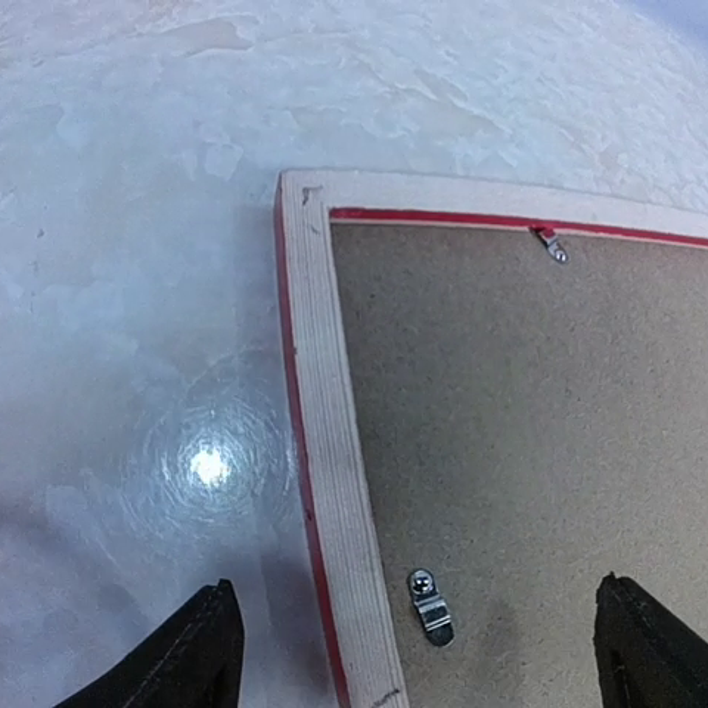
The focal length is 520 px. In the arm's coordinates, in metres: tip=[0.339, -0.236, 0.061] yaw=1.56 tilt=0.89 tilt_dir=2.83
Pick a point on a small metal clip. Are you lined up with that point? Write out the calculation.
Small metal clip: pixel (432, 611)
Spot straight below the gripper: (369, 599)
Gap right in the image ≈ 0.020 m
Gap up in the image ≈ -0.005 m
Image right, in the arm's axes = (cos(yaw), sin(yaw)) = (cos(1.56), sin(1.56)) = (0.011, 1.000)
Image up, in the arm's axes = (-sin(yaw), cos(yaw)) = (-1.000, 0.011)
Move = gap right × image right + gap up × image up = 0.020 × (0.011, 1.000) + (-0.005) × (-1.000, 0.011) = (0.005, 0.020) m
Target = tip + move = (0.339, -0.236) + (0.005, 0.020) = (0.344, -0.216) m
Distance to move = √(0.005² + 0.020²) = 0.021 m
Lined up (within 0.02 m)? 0.021 ≥ 0.02, so no
